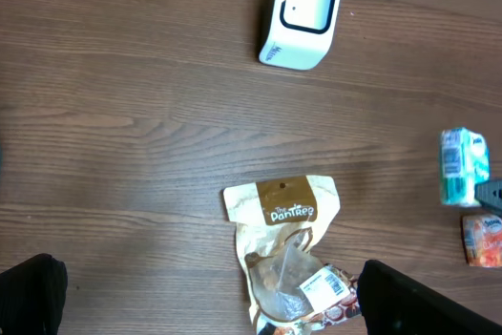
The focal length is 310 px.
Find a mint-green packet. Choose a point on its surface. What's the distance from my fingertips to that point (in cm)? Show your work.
Where the fingertips would meet: at (205, 274), depth ≈ 9.5 cm
Mint-green packet: at (465, 152), depth ≈ 31.3 cm
Forward = object depth - fingertip depth = 31.3 - 9.5 = 21.8 cm
Right of the fingertips ≈ 26.3 cm
Down from the fingertips ≈ -4.6 cm
Distance = sqrt(forward^2 + right^2 + down^2) = sqrt(21.8^2 + 26.3^2 + (-4.6)^2) = 34.5 cm
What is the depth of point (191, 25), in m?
0.45
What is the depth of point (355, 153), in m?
0.47
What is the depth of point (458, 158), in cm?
31.5
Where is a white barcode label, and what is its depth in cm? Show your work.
Position in the image: (324, 288)
Edge pixels: (308, 299), (339, 279)
Span in the image = sqrt((339 - 308)^2 + (299 - 279)^2) = 37 px
Actual span ≈ 4.6 cm
Depth = focal length * actual span / span in the image = 310 * 4.6 / 37 = 38.5 cm
